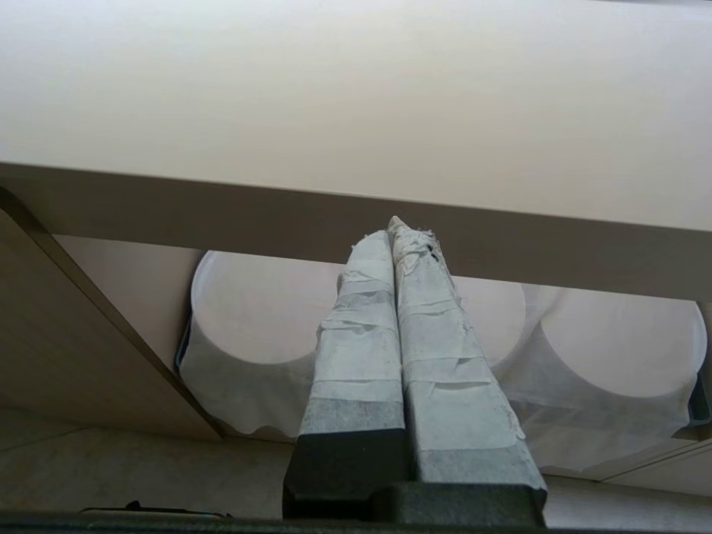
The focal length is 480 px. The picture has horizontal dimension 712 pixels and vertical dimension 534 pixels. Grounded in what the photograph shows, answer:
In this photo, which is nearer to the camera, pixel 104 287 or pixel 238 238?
pixel 238 238

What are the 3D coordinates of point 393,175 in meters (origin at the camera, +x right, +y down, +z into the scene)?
(0.023, -0.057, 0.297)

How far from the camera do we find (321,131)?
0.32 m

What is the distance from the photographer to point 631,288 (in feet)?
1.20

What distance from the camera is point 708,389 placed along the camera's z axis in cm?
71.3

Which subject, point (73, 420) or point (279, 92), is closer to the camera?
point (279, 92)

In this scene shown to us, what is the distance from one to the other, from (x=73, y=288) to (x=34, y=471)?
0.83 m

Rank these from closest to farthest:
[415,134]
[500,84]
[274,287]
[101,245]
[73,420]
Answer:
[415,134]
[500,84]
[101,245]
[274,287]
[73,420]

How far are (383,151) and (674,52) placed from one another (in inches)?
10.54

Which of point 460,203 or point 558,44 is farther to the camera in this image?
point 558,44

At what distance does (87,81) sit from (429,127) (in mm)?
248

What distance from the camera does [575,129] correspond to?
32.6cm

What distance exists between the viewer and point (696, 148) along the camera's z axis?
321 mm

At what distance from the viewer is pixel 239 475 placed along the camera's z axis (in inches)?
39.91

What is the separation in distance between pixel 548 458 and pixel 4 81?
2.858 feet

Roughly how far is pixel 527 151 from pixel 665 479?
0.92 m

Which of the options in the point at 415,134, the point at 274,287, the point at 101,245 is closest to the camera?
the point at 415,134

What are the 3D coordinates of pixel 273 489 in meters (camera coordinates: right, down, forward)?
(-0.179, 0.477, 1.000)

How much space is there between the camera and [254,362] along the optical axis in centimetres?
66.2

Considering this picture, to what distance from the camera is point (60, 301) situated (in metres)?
0.48

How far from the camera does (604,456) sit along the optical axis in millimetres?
785

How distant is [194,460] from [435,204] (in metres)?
0.96

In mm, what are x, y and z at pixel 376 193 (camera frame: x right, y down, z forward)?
(12, -45, 289)
